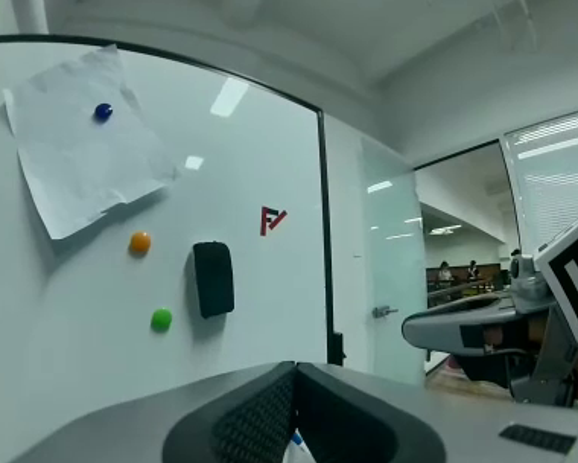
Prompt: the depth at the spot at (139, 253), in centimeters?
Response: around 31.3 centimeters

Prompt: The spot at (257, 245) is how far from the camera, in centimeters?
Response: around 42.5 centimeters

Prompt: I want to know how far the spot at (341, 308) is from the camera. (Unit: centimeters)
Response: around 142.8 centimeters

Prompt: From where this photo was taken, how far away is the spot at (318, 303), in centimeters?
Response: around 47.9 centimeters

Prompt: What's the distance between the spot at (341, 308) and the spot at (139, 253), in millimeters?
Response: around 1339 millimeters

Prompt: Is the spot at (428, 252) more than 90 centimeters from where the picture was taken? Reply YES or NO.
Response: YES

